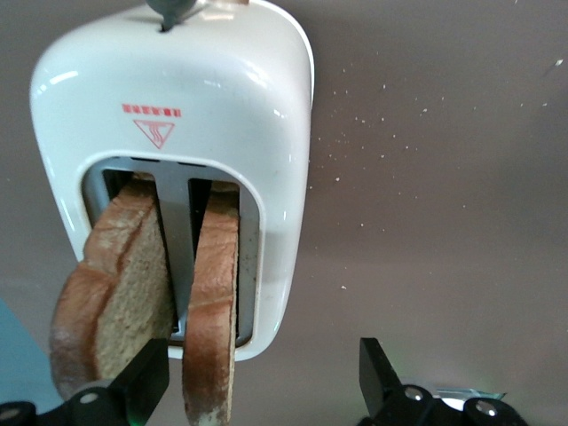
[request] Where along the depth axis is the brown wholegrain bread slice seen at [211, 317], counting from the camera? (in millimetres)
[reply] 142
[request] how far left or right do the fingers have to go to be in line with the brown wholegrain bread slice seen at [211, 317]
(in millimetres) Count right as positive.
[reply] -21
